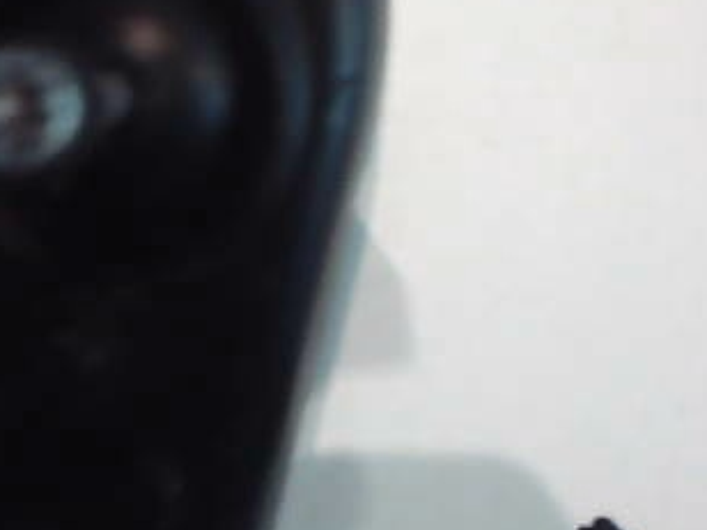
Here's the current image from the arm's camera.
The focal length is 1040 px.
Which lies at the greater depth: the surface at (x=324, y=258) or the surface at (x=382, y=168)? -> The surface at (x=382, y=168)
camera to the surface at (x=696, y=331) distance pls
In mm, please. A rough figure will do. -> 124 mm
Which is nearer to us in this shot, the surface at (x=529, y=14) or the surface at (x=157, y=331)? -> The surface at (x=157, y=331)
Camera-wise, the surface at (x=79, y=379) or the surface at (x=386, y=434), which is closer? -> The surface at (x=79, y=379)
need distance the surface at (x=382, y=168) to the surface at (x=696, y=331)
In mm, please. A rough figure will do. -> 41 mm
